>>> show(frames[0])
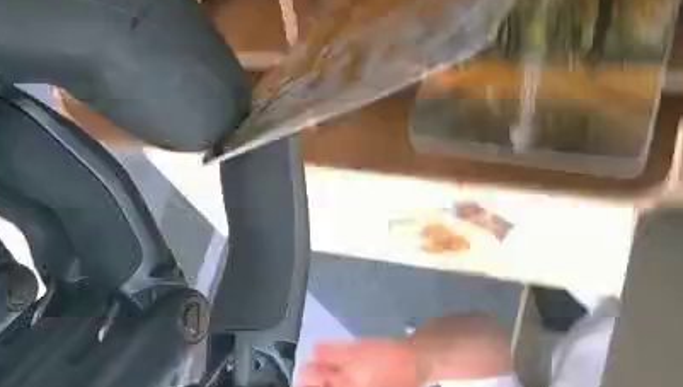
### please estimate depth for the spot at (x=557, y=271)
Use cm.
66.3 cm

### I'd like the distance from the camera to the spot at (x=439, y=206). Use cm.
59.8 cm

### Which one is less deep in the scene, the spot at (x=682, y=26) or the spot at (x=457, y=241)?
the spot at (x=682, y=26)

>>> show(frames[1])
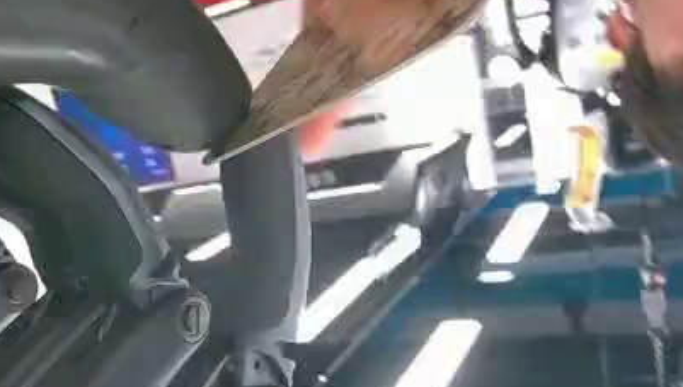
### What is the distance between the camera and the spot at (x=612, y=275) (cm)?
394.8 cm

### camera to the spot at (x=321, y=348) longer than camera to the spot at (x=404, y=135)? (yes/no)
no

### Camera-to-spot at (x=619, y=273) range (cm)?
394.0 cm

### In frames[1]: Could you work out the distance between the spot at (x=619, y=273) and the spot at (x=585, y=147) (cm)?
218.8 cm

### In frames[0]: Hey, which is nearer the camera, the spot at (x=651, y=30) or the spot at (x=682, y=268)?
the spot at (x=651, y=30)

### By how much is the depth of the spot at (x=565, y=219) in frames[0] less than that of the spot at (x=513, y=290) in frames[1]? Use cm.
350.7 cm

